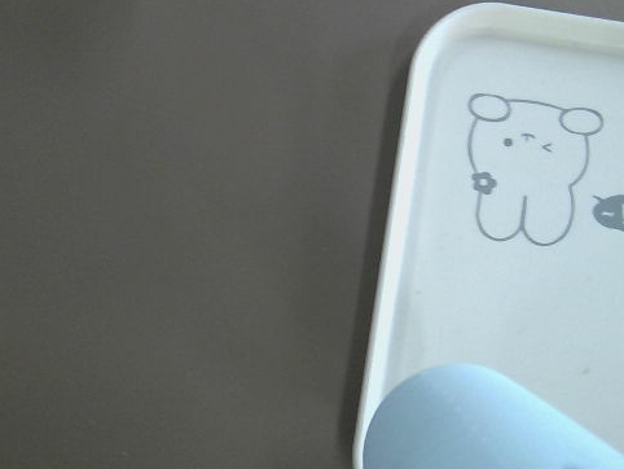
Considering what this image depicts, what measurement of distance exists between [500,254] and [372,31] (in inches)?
4.40

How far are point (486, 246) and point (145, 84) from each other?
0.528 ft

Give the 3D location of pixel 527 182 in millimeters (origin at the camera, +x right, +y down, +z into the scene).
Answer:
(93, -23, 257)

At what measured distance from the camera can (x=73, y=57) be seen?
258 mm

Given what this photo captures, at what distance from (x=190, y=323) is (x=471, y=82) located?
158 mm

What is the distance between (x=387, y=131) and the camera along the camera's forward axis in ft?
0.848

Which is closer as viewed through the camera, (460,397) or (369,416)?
(460,397)

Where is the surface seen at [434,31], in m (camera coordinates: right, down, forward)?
(0.051, -0.085, 0.249)

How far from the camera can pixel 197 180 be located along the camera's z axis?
25.5cm

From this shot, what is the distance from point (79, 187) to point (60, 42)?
6.4 cm

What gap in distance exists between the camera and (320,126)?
10.16 inches

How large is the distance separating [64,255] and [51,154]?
1.69 inches

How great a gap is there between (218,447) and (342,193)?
11.6 centimetres

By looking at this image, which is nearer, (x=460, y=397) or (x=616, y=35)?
(x=460, y=397)

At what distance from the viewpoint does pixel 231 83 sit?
25.9 cm

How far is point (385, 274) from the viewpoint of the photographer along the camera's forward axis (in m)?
0.246

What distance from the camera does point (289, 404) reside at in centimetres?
24.9

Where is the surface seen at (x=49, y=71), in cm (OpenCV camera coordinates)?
(-11.1, -6.9, 25.7)

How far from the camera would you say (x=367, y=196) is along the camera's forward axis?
0.841ft

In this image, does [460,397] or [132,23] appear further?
[132,23]

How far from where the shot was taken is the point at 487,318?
25.3 cm
